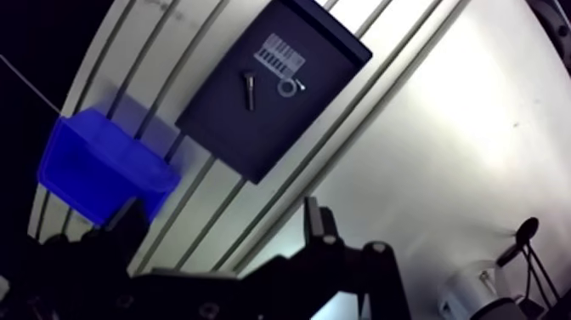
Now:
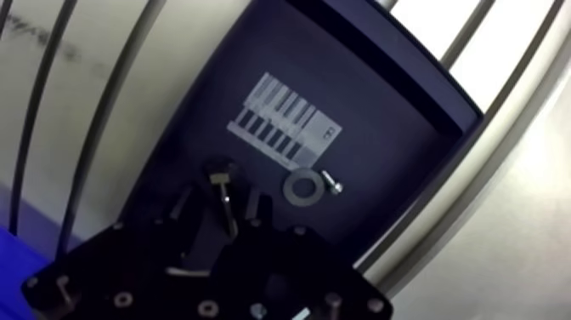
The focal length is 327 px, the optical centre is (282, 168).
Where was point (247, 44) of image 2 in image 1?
[266, 20]
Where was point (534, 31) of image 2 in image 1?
[417, 17]
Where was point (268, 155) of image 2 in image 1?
[271, 70]
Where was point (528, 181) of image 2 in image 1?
[420, 101]
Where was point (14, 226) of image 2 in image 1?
[111, 114]
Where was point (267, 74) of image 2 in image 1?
[273, 33]
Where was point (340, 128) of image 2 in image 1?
[304, 60]
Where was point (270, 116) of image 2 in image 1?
[273, 52]
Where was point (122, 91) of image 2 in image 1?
[205, 36]
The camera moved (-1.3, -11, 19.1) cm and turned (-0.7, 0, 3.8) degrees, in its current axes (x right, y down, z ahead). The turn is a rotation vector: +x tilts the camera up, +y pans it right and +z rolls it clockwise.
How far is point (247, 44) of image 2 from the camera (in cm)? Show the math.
Same point in image 1: (266, 20)
Lens distortion: too large to triangulate
Estimated depth ≈ 15.0 cm
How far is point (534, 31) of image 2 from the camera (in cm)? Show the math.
Same point in image 1: (417, 17)
Lens distortion: too large to triangulate
Estimated depth ≈ 15.4 cm
